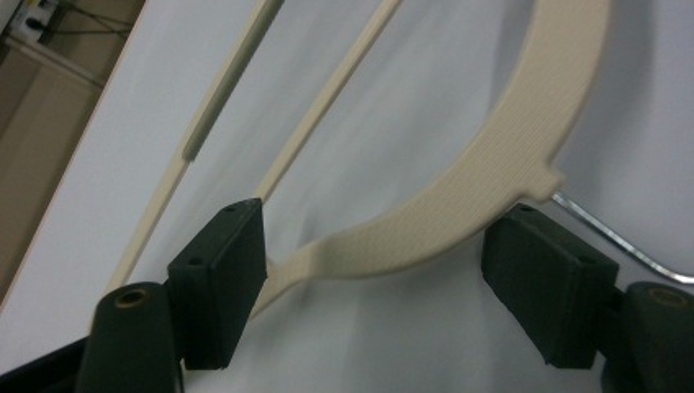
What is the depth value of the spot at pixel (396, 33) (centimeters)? about 16.1 centimetres
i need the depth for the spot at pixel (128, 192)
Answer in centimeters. about 25.9 centimetres
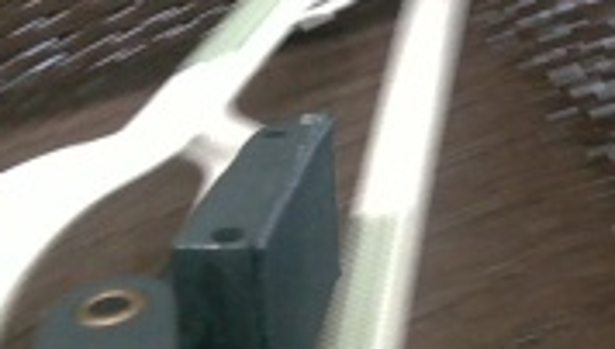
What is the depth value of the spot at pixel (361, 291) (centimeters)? about 25.4 centimetres
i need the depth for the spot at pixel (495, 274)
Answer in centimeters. about 25.4 centimetres
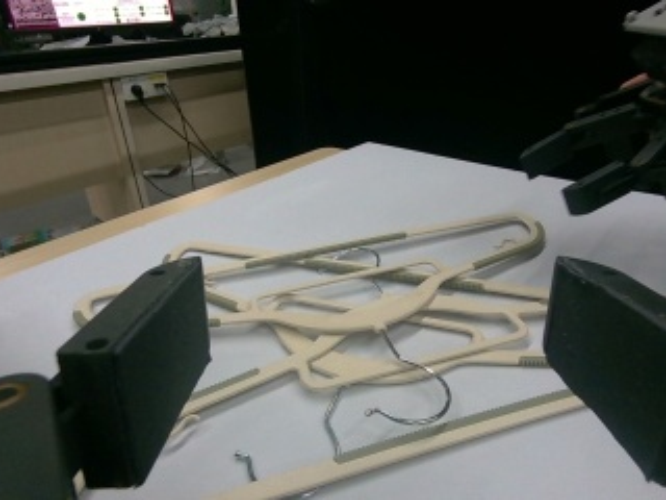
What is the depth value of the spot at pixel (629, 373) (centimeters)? about 7.2 centimetres
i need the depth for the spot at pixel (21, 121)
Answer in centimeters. about 139.8 centimetres
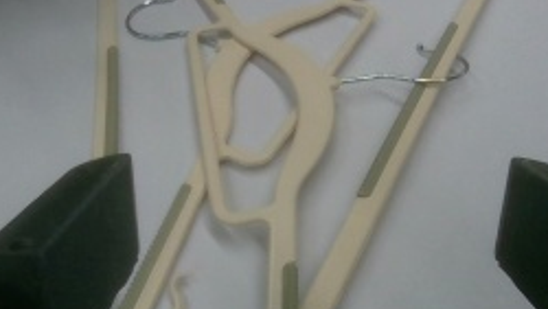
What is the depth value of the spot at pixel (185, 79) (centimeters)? about 27.5 centimetres
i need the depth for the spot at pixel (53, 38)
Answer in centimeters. about 30.4 centimetres
